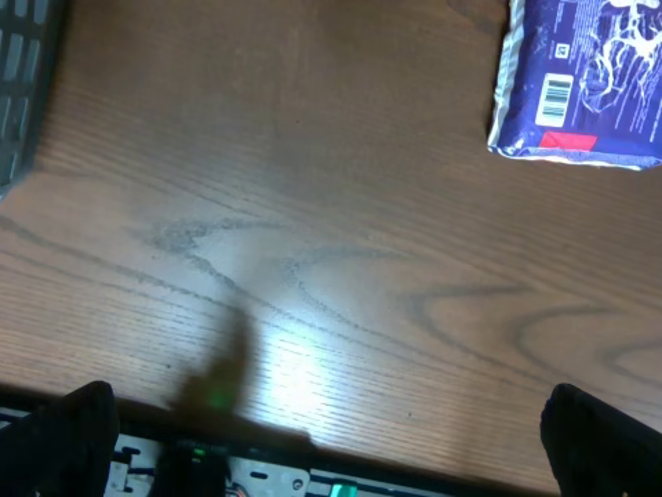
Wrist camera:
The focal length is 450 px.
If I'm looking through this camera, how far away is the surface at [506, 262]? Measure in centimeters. The depth is 38.5 centimeters.
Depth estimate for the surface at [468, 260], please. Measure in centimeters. Its depth is about 38.1 centimeters.
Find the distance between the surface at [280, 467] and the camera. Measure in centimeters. Around 38.6 centimeters.
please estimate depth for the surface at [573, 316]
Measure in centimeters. The depth is 40.3 centimeters.
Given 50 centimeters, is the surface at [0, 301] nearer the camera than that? Yes
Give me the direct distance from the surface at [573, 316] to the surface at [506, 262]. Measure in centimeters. That's roughly 8.5 centimeters.
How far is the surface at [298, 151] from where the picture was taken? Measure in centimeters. 34.7 centimeters or so.
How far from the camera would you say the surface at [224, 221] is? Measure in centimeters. That's 35.6 centimeters.
